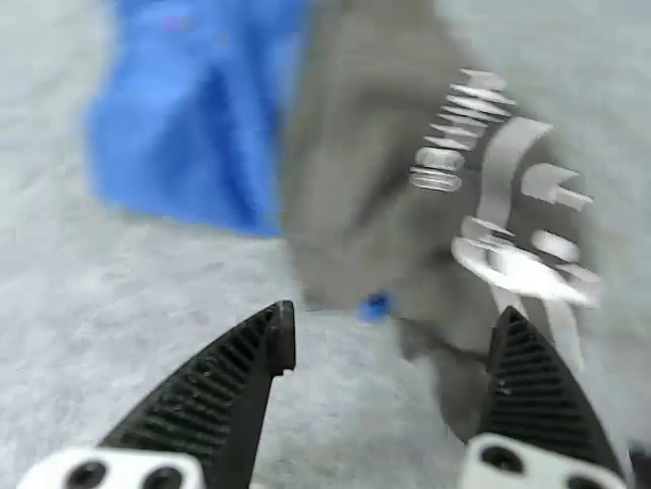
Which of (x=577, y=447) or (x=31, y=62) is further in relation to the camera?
(x=31, y=62)

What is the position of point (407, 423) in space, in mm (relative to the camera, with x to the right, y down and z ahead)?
(58, 115, 292)

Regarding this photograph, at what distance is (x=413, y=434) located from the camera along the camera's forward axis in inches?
11.51

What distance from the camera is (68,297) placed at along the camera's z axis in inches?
10.97

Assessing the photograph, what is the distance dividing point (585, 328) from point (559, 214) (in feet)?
0.245

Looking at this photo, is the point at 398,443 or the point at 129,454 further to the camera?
the point at 398,443

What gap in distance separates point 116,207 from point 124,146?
3.7 centimetres

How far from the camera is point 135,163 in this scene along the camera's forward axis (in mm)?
277

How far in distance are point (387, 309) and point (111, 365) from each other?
0.558ft

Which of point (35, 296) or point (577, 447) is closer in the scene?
point (577, 447)

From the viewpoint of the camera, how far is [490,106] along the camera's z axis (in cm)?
28.9

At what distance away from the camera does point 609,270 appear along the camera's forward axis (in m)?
0.295

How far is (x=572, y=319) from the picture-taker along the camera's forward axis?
0.956 feet

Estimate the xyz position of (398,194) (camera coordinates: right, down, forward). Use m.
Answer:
(0.052, -0.028, 0.286)

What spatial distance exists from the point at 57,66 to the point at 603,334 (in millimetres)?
375

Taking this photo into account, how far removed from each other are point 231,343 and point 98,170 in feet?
0.689

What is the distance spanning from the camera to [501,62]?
0.289 m

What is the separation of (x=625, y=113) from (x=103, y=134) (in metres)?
0.323

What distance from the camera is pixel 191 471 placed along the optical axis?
0.071 metres

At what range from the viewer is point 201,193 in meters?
0.281

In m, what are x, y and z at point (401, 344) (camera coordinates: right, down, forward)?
(0.054, 0.066, 0.290)
